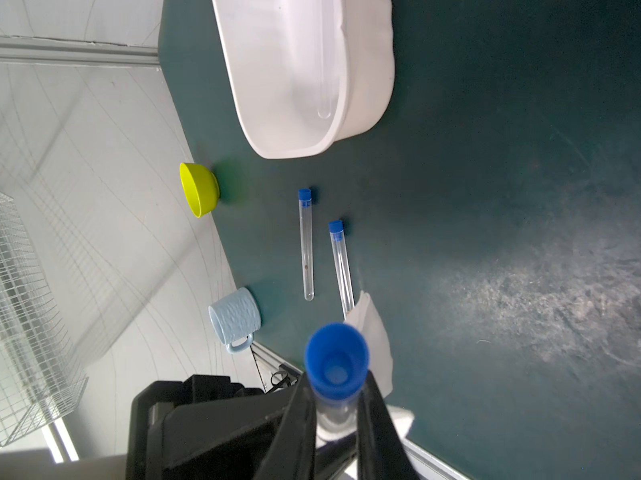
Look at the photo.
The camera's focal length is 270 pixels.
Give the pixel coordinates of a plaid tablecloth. This photo doesn't show any plaid tablecloth.
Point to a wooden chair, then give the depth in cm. I don't see the wooden chair anywhere in the frame.
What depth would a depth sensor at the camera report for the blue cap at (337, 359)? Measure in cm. ~7.3 centimeters.
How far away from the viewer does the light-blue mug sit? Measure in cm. ~58.3 centimeters.
